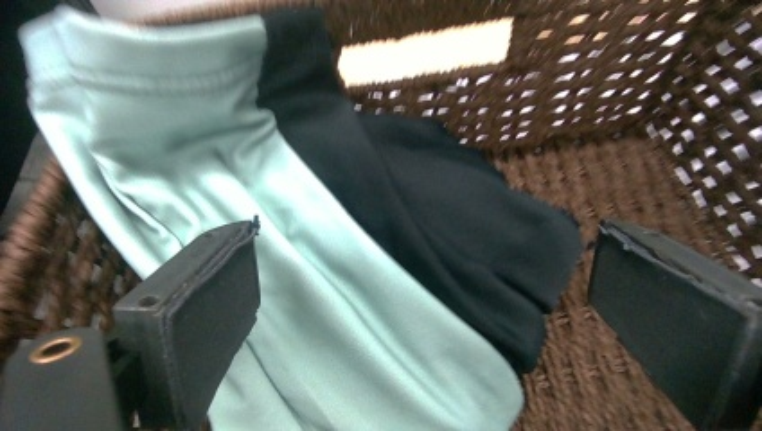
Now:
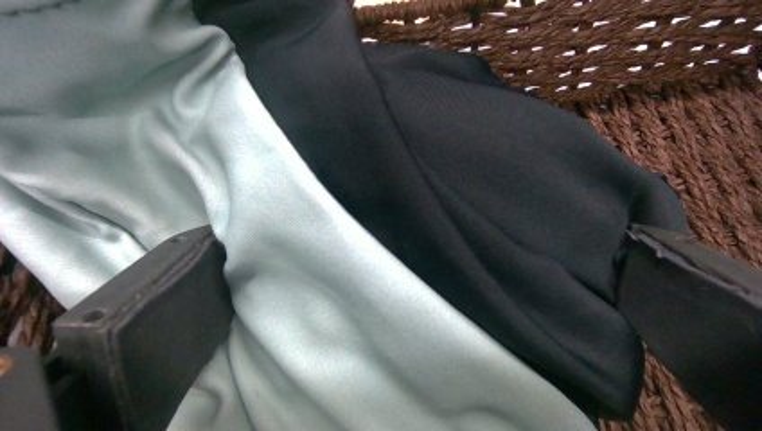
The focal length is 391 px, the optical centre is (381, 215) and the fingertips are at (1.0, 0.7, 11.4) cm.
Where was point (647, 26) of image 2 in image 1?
[562, 95]
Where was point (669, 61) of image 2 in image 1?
[582, 118]
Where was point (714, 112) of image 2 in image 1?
[616, 156]
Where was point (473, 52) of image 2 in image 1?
[434, 116]
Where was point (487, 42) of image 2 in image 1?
[445, 106]
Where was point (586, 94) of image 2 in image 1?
[524, 141]
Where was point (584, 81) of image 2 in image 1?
[522, 132]
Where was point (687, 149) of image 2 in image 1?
[596, 185]
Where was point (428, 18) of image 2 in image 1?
[400, 91]
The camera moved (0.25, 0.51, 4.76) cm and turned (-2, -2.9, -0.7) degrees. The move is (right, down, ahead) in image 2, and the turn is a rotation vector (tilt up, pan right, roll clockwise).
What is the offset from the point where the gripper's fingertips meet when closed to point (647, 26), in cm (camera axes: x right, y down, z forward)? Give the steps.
Match in image 1: (562, 95)
Lens distortion: small
Without the rotation = (562, 95) rotated by (2, 2.9, 0.7) degrees = (591, 79)
Shift in x = 591 - 647 = -56 px
Pixels from centre = 591 - 381 = 210 px
Depth = (focal length * move right - pixels from centre * move ahead) / shift = (391 * 0.25 - 210 * 4.76) / (-56) = (97.75 - 999.6) / (-56) = -901.85 / (-56) = 16.1 cm
Right of the camera: about 11.1 cm
Down from the camera: about -7.9 cm
From the fingertips = (right, down, depth) - fingertips = (11.1, -7.9, 16.1) - (1.0, 0.7, 11.4) = (10.1, -8.6, 4.7) cm
Would closing now pinch that exact spot? no
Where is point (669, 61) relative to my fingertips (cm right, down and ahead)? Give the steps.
Match in image 1: (582, 118)
Lens distortion: small
Without the rotation = (582, 118) rotated by (2, 2.9, 0.7) degrees = (611, 103)
Shift in x = 611 - 669 = -58 px
Pixels from centre = 611 - 381 = 230 px
Depth = (focal length * move right - pixels from centre * move ahead) / shift = (391 * 0.25 - 230 * 4.76) / (-58) = (97.75 - 1094.8) / (-58) = -997.05 / (-58) = 17.2 cm
Right of the camera = (x - centre x) * depth / focal length = (669 - 381) * 17.2 / 391 = 12.7 cm
Down from the camera = (y - centre y) * depth / focal length = (61 - 215) * 17.2 / 391 = -6.8 cm
From the fingertips = (right, down, depth) - fingertips = (12.7, -6.8, 17.2) - (1.0, 0.7, 11.4) = (11.7, -7.5, 5.8) cm
Would closing now pinch that exact spot? no
